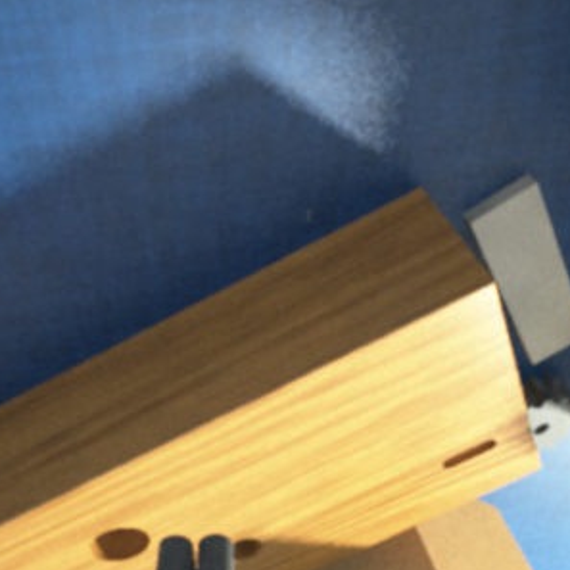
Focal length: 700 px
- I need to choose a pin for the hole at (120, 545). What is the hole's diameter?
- 16 mm
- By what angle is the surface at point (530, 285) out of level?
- 0°
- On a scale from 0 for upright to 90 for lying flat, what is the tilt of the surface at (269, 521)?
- 90°
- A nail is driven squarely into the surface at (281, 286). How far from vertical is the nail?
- 90°
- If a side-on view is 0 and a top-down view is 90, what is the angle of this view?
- 49°
